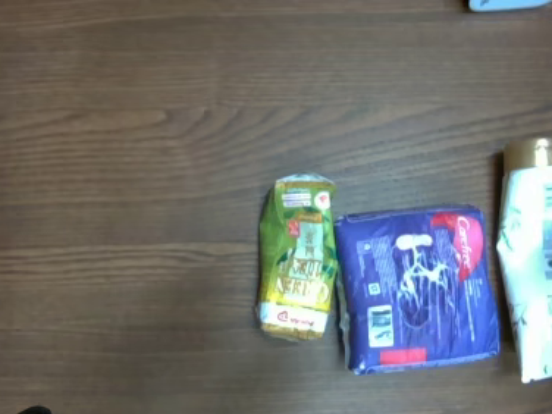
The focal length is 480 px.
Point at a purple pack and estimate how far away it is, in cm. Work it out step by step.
Location: (417, 298)
Endpoints: (408, 210), (424, 367)
Span in the image = sqrt((424 - 408)**2 + (367 - 210)**2) = 158 px
Physical span ~ 12.6 cm
Distance from the camera = focal length * physical span / span in the image = 480 * 12.6 / 158 = 38.3 cm
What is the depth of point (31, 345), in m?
0.42
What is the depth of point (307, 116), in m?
0.44
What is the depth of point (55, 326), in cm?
42.0
